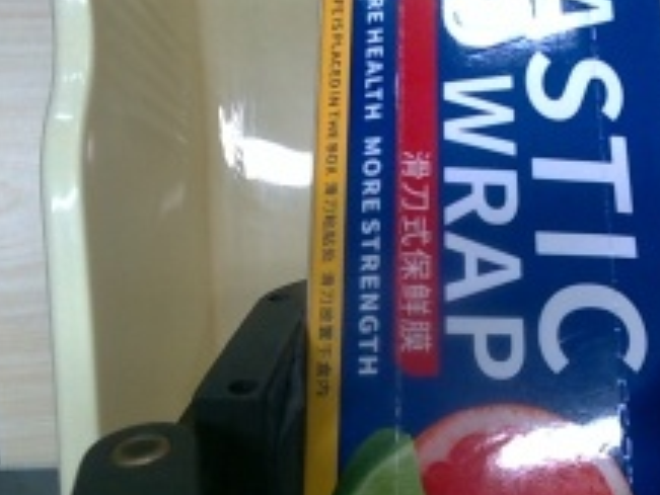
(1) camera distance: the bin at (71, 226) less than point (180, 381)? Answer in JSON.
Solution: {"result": true}
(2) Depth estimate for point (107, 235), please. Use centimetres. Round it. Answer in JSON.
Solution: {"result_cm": 19}
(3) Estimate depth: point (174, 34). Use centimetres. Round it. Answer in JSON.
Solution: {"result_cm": 28}
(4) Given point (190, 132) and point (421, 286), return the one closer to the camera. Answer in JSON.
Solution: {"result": "point (421, 286)"}
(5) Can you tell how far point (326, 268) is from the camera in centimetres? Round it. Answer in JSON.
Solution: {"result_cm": 9}
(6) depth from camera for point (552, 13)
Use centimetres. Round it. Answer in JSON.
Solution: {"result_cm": 10}
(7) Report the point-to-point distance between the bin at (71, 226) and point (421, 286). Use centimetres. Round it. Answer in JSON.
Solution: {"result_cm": 12}
